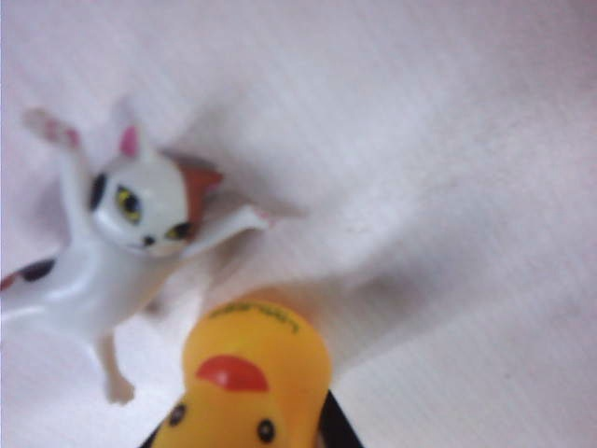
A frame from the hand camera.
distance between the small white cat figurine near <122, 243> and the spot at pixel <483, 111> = 68 millimeters
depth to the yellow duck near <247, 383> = 71 millimeters
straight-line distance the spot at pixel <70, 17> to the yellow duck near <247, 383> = 71 millimeters
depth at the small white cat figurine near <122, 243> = 72 millimeters
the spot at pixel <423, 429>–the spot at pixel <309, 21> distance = 106 millimeters
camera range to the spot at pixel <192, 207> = 76 millimeters
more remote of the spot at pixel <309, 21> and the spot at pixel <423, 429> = the spot at pixel <423, 429>
